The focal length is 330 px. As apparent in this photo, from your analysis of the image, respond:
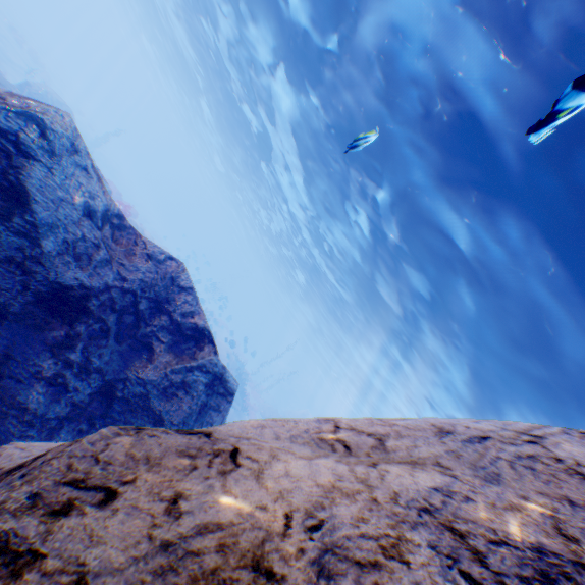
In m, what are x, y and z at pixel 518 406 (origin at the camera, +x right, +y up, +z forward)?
(7.96, -3.99, 11.82)

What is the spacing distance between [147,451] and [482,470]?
1581mm

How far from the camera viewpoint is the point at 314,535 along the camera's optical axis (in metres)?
1.10

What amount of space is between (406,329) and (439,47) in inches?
494

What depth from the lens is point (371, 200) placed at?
13.2 m

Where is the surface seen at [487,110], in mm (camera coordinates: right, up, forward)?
(4177, 3908, 6966)

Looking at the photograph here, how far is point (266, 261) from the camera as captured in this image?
5170cm

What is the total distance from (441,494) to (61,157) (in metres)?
5.03

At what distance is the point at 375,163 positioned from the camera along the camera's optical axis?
11585 millimetres

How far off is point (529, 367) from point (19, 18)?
61.4m

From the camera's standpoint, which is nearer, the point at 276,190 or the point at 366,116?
the point at 366,116

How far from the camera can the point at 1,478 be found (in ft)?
5.22

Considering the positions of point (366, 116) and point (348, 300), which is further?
point (348, 300)

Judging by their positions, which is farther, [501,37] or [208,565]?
[501,37]

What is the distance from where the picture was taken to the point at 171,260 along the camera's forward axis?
5.41 m

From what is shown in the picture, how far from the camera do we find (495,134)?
709 cm

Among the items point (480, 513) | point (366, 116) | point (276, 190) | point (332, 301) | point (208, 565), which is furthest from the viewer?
point (332, 301)

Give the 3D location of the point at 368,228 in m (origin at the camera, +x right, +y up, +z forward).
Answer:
(3.43, 2.91, 14.75)

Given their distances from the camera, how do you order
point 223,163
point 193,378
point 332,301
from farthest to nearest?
1. point 223,163
2. point 332,301
3. point 193,378

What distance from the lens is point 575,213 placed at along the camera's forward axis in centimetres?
656

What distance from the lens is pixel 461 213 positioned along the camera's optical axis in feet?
30.3

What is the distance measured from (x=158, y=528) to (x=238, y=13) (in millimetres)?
19538

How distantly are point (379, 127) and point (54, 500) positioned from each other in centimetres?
1157
